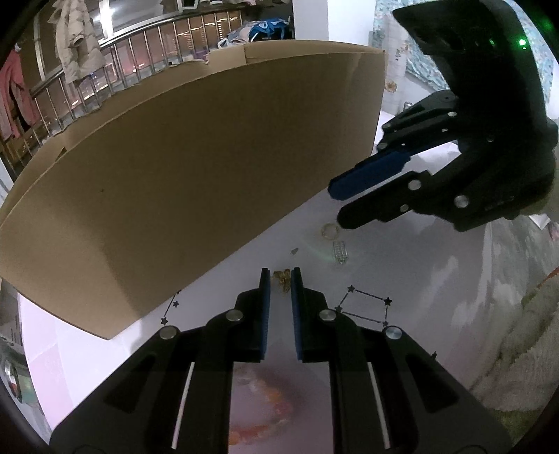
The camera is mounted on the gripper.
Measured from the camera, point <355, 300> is 4.7 inches away.
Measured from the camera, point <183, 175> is 3.4 inches away.
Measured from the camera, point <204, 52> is 63.2 inches away.
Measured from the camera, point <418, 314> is 4.2 inches away.
